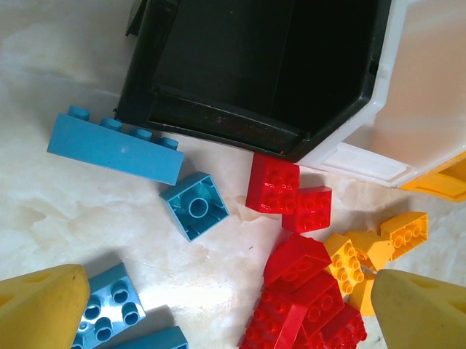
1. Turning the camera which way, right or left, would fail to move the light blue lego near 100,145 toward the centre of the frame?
Right.
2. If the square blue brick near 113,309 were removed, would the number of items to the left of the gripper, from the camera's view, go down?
Yes.
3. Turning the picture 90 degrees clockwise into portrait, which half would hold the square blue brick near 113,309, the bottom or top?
Top.
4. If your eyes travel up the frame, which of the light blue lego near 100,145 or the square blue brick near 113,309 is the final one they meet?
The light blue lego.
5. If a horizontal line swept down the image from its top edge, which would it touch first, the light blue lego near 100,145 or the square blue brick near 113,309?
The light blue lego.
